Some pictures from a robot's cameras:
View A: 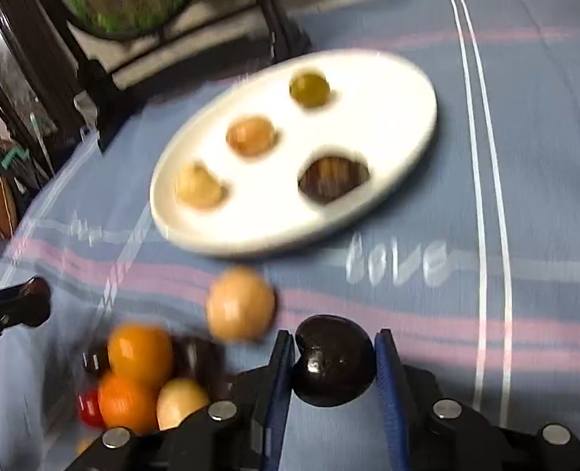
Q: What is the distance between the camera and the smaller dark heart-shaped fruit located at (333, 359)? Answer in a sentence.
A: In camera coordinates, the smaller dark heart-shaped fruit located at (333, 359) has a depth of 4.3 inches.
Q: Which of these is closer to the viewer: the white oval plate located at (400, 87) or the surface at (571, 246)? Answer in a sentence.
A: Looking at the white oval plate located at (400, 87) and the surface at (571, 246), what sits nearer the lens is the surface at (571, 246).
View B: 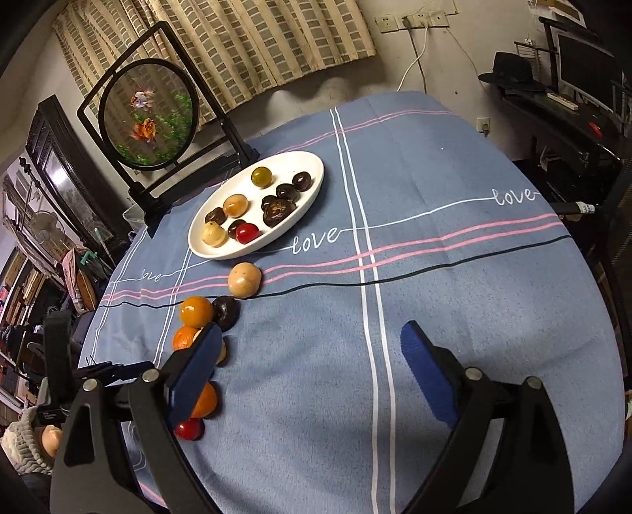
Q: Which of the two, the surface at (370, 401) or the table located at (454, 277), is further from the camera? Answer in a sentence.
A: Seen from the camera, of the surface at (370, 401) and the table located at (454, 277) the further one is the table located at (454, 277).
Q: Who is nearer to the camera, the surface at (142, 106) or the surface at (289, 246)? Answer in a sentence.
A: The surface at (142, 106) and the surface at (289, 246) differ in depth, and the closer of them is the surface at (289, 246).
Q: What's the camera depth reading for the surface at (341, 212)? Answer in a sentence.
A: By my estimate, the surface at (341, 212) is 11.9 inches from the camera.
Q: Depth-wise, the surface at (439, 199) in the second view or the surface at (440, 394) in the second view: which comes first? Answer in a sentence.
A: Depth-wise, of the surface at (439, 199) in the second view and the surface at (440, 394) in the second view, the nearer is the surface at (440, 394) in the second view.
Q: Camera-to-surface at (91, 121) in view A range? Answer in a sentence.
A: The picture puts the surface at (91, 121) in view A at a depth of 45.0 inches.
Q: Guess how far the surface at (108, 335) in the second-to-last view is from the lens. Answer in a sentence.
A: The scene depth at the surface at (108, 335) in the second-to-last view is 10.8 inches.
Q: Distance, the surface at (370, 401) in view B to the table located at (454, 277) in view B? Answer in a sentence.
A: As the crow flies, the surface at (370, 401) in view B to the table located at (454, 277) in view B is 4.9 inches.
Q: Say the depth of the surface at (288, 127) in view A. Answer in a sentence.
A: The camera is separated from the surface at (288, 127) in view A by 13.4 inches.
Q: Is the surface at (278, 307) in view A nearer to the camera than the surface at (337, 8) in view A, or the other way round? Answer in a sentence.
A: Between the surface at (337, 8) in view A and the surface at (278, 307) in view A, the lens is nearest to the surface at (278, 307) in view A.
